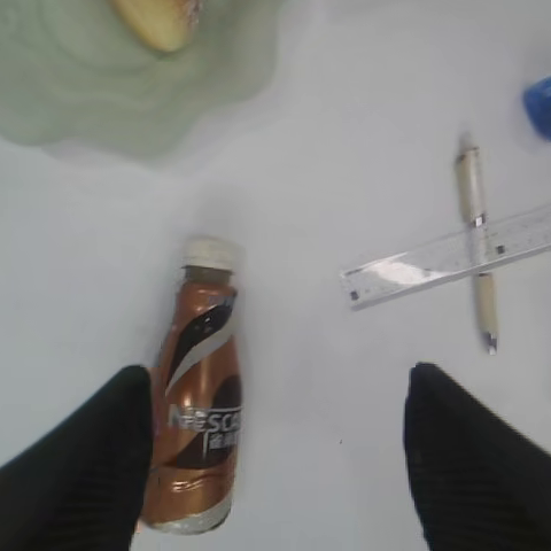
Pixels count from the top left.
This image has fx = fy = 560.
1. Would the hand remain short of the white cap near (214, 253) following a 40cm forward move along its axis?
no
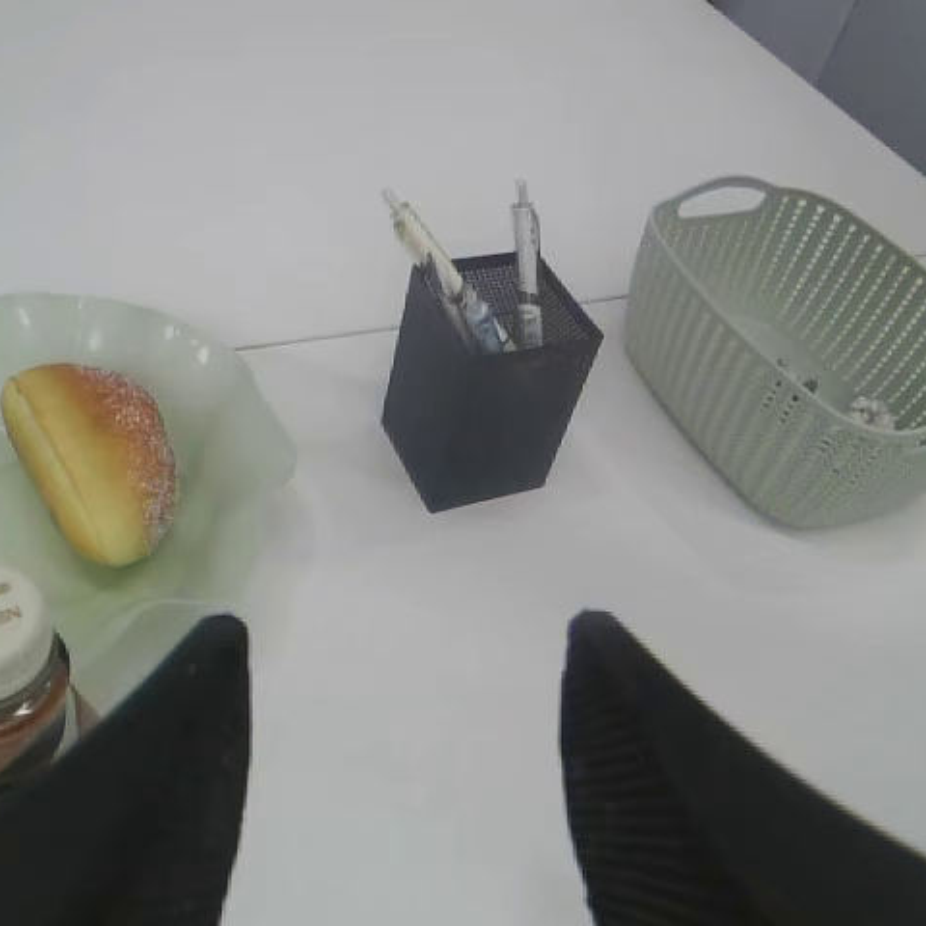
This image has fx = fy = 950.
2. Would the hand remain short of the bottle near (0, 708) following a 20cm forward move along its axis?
no
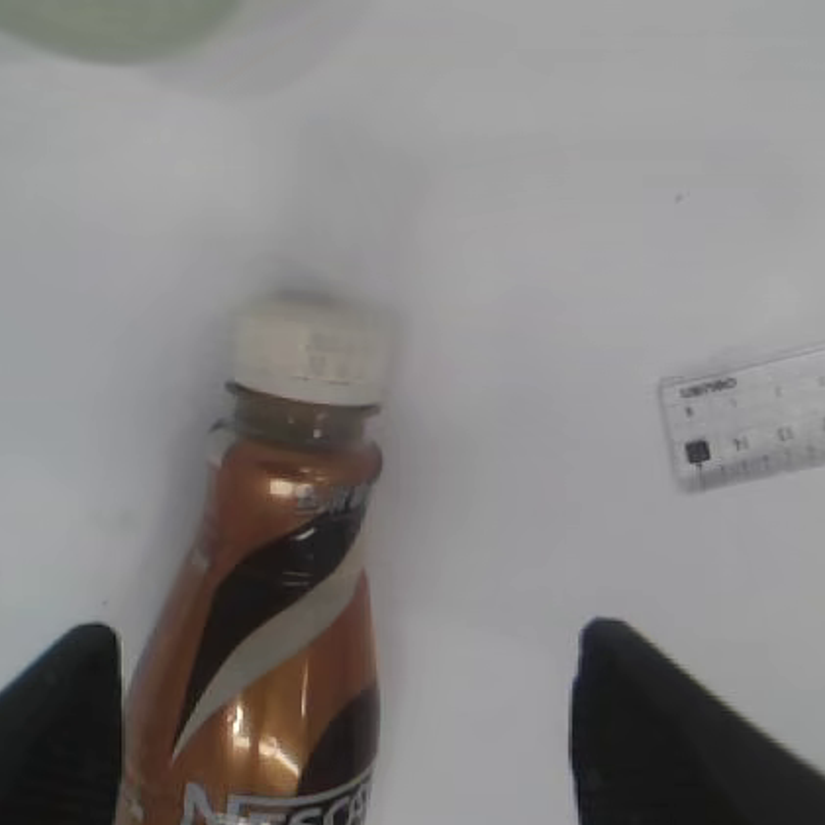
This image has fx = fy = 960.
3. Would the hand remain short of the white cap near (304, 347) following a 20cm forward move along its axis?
no
